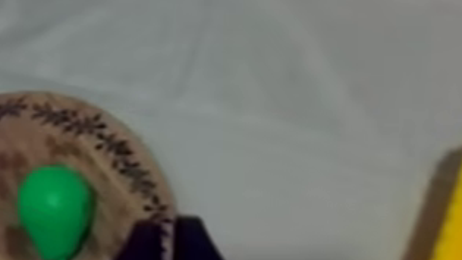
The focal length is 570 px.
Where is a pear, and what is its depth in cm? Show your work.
Location: (57, 210)
Endpoints: (18, 203), (87, 234)
Size in the image = sqrt((87 - 18)^2 + (234 - 203)^2) = 76 px
Actual size ≈ 6.0 cm
Distance from the camera = focal length * actual size / size in the image = 570 * 6.0 / 76 = 45.0 cm
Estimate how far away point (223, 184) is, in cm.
48.0
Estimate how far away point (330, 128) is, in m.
0.49
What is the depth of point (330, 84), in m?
0.51
